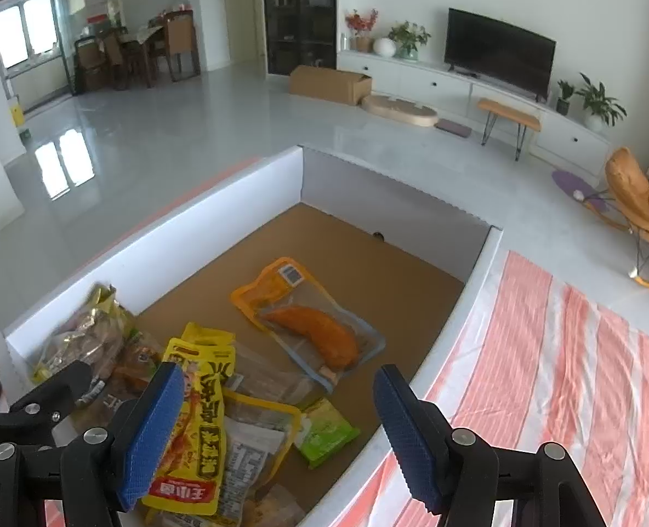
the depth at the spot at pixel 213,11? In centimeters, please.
Roughly 311.2 cm from the viewpoint.
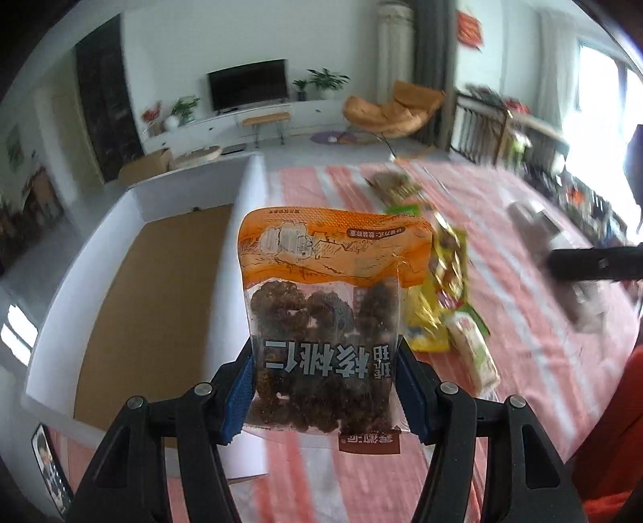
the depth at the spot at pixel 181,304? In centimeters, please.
Roughly 30.8 cm from the viewpoint.
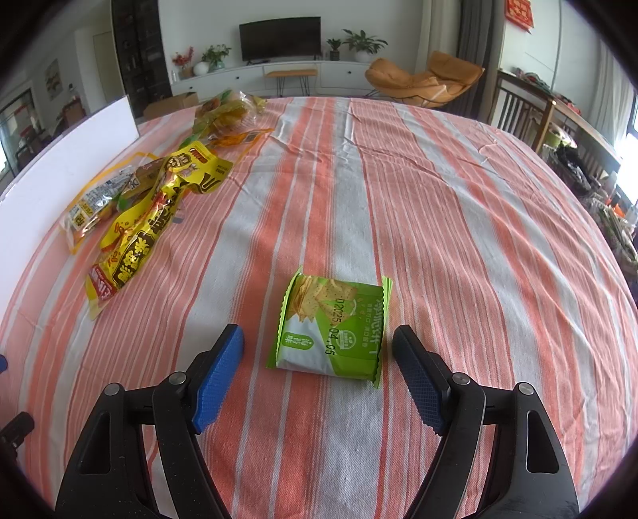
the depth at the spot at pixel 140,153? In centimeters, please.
Roughly 28.8 cm from the viewpoint.
